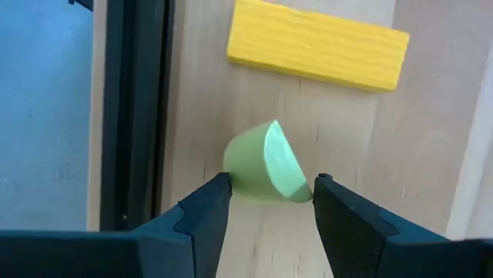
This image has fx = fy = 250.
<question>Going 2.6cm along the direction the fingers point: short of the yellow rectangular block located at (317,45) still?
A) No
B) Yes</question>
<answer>A</answer>
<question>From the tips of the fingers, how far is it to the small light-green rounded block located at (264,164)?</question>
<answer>1.9cm.</answer>
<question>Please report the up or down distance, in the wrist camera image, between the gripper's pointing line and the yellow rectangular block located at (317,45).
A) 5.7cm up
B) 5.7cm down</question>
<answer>A</answer>
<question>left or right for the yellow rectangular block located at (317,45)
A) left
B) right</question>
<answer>B</answer>
